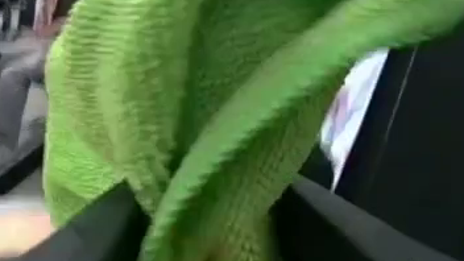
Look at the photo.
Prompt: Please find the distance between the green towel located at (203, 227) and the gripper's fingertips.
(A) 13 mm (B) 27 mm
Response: B

